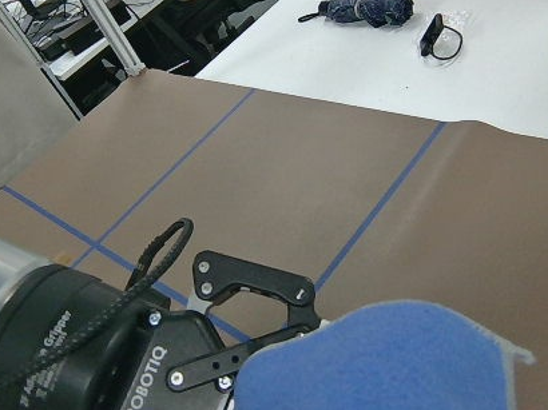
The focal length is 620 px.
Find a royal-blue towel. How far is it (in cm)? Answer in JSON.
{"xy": [401, 378], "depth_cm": 17.1}
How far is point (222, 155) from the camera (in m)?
1.02
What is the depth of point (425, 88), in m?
1.11
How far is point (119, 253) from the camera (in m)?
0.94
